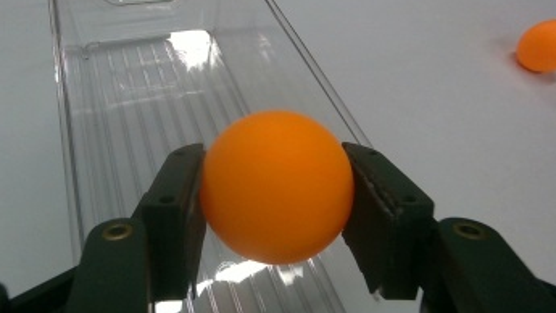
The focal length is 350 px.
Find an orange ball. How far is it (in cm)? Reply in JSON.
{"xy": [548, 50], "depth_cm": 26.5}
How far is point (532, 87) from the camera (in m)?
0.273
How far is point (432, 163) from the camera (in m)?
0.215
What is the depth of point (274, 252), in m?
0.079
